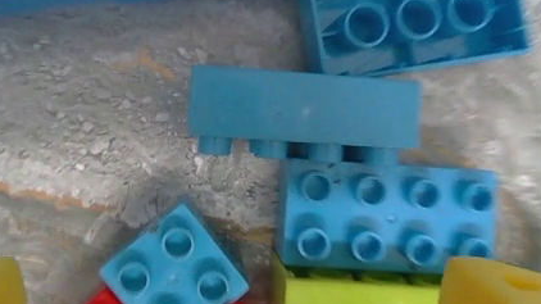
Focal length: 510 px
1. If I poke the light blue brick seen at <381, 217> on its right side, will it slide toward the centre of the photo?
yes
2. To crop this photo so the light blue lego seen at <173, 276> is cut out but the light blue brick seen at <381, 217> stays in, which side should be trimmed: right or left?
left
3. If you slide a sheet of paper up over the printed photo from its bottom edge, which of the light blue brick seen at <381, 217> or the light blue lego seen at <173, 276> gets hidden first?
the light blue lego
4. If a gradient fades the image to black at its top edge, which of the light blue lego seen at <173, 276> or the light blue brick seen at <381, 217> would be dimmed more?
the light blue brick
